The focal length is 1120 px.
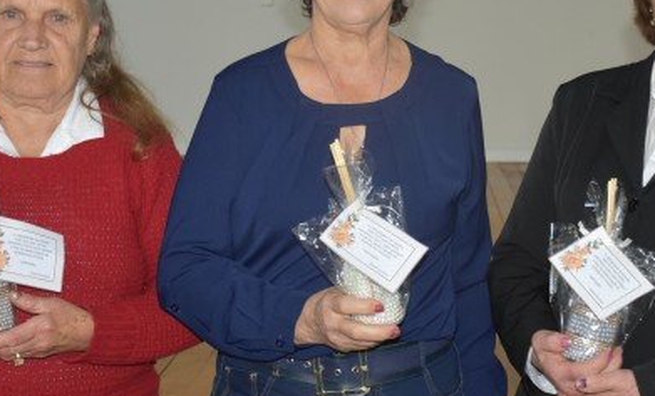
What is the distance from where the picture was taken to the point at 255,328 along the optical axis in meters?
1.66

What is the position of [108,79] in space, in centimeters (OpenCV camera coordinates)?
(-39, -21, 201)

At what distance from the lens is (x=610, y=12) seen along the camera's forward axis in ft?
29.2

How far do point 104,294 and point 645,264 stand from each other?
872 millimetres

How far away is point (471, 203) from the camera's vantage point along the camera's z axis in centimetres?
188

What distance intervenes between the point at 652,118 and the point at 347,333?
25.8 inches

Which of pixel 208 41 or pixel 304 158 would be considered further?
pixel 208 41

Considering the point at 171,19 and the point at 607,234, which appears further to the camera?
the point at 171,19

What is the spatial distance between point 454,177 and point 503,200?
5.47 meters

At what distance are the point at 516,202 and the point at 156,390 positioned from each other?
28.0 inches

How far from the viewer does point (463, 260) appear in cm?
192

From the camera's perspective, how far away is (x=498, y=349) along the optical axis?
13.6ft

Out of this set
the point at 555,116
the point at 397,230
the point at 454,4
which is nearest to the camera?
the point at 397,230

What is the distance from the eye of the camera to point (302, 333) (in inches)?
65.1

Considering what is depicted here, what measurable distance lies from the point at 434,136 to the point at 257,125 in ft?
0.95

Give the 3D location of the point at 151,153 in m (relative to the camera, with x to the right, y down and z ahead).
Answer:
(-0.30, -0.08, 1.93)

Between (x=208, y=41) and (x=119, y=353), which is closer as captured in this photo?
(x=119, y=353)

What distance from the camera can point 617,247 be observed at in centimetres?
164

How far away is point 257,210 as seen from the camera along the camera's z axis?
173 centimetres

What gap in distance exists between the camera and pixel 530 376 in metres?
1.86

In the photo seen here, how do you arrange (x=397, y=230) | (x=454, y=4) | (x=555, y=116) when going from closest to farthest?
(x=397, y=230) < (x=555, y=116) < (x=454, y=4)

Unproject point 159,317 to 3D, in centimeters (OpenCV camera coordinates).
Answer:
(-27, 20, 186)

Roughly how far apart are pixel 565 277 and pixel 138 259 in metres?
0.72
